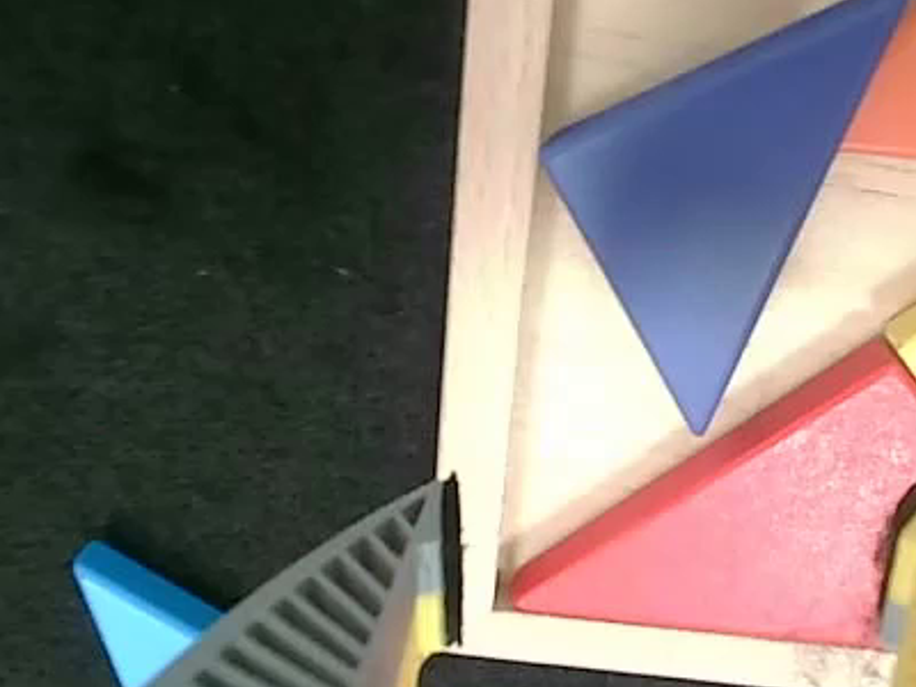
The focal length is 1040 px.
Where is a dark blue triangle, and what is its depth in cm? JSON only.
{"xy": [685, 184], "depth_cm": 13.0}
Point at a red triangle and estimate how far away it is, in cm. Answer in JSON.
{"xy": [756, 537], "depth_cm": 15.6}
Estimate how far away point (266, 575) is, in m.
0.173
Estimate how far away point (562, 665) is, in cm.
17.6
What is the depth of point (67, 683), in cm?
18.6
